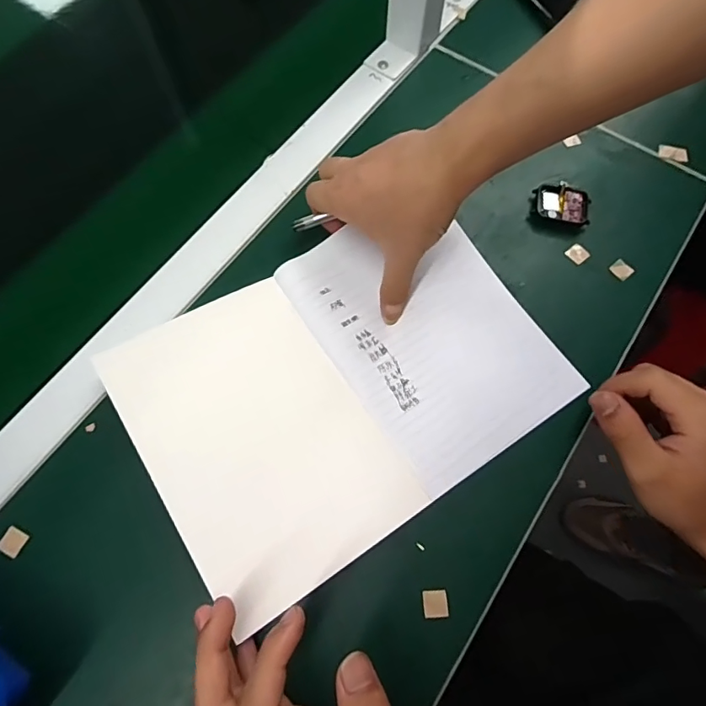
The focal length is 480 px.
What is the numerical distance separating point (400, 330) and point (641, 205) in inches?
9.64

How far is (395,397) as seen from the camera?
14.03 inches

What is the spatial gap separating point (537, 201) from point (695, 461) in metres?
0.24

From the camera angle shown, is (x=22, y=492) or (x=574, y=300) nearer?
(x=22, y=492)

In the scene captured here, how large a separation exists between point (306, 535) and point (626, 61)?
1.023 ft

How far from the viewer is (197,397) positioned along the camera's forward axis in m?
0.36

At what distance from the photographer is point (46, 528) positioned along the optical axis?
323 millimetres

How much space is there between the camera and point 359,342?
37.0cm

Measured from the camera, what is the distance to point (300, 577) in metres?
0.31

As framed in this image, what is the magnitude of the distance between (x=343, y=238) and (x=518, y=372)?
172 mm

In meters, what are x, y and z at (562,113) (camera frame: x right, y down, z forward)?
(0.102, -0.117, 0.236)

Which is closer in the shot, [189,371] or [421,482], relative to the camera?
[421,482]

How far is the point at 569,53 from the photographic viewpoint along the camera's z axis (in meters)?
0.22

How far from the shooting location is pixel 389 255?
342 mm

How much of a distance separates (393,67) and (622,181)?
0.790ft

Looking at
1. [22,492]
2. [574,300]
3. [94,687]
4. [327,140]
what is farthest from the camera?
[327,140]

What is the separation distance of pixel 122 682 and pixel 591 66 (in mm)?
424

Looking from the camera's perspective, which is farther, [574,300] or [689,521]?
[574,300]

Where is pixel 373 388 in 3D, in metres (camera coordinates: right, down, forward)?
(0.015, 0.026, 0.358)

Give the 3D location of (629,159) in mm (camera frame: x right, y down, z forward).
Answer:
(252, -176, 440)

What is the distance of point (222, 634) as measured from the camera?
0.825 feet

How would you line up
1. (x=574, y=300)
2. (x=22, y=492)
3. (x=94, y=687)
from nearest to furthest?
1. (x=94, y=687)
2. (x=22, y=492)
3. (x=574, y=300)

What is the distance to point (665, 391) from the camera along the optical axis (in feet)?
1.01
